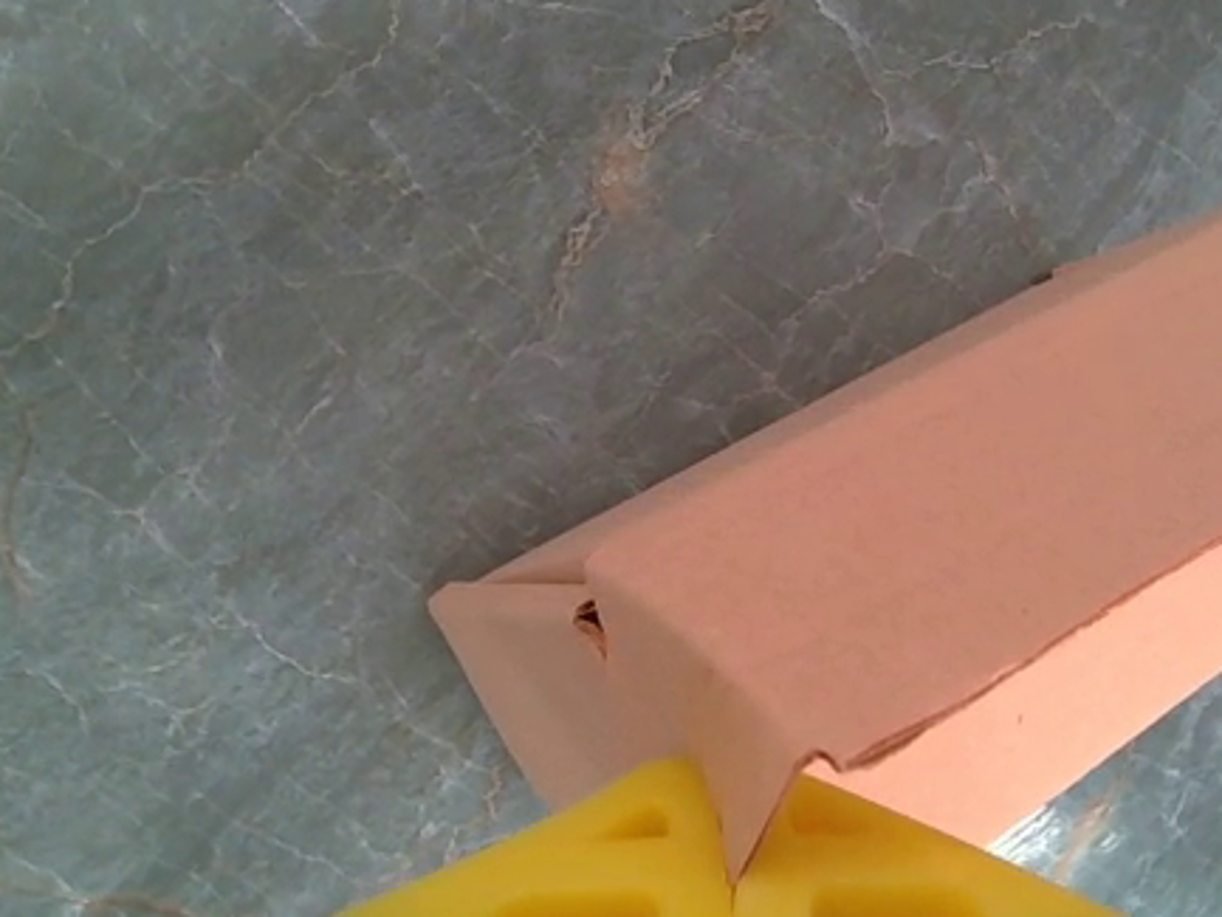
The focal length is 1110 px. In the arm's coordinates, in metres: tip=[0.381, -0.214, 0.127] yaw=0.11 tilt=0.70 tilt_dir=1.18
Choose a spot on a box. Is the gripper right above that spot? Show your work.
Box: at (1096, 452)
Where the gripper would land: (512, 705)
Offset right in the picture ≈ 0.034 m
Offset up in the picture ≈ 0.031 m
Picture right, in the arm's axes = (cos(yaw), sin(yaw)) = (cos(0.11), sin(0.11)) = (0.994, 0.110)
Picture up, in the arm's axes = (-sin(yaw), cos(yaw)) = (-0.110, 0.994)
Move = offset right · picture right + offset up · picture up = 0.034 · (0.994, 0.110) + 0.031 · (-0.110, 0.994) = (0.030, 0.035) m
New position = tip + move = (0.381, -0.214) + (0.030, 0.035) = (0.411, -0.179) m
Length of the move = √(0.030² + 0.035²) = 0.046 m
Lined up (within 0.02 m)? 0.046 ≥ 0.02, so no
